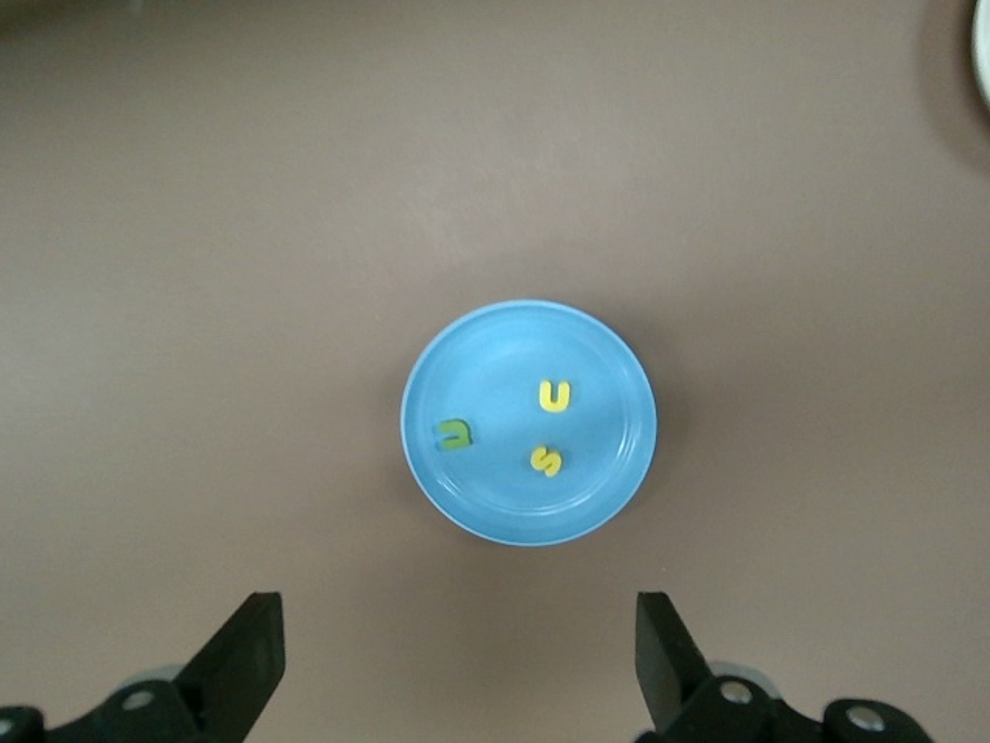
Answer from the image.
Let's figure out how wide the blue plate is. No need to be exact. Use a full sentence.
The width of the blue plate is 0.19 meters.

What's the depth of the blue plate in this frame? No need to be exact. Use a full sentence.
The scene depth at the blue plate is 0.48 meters.

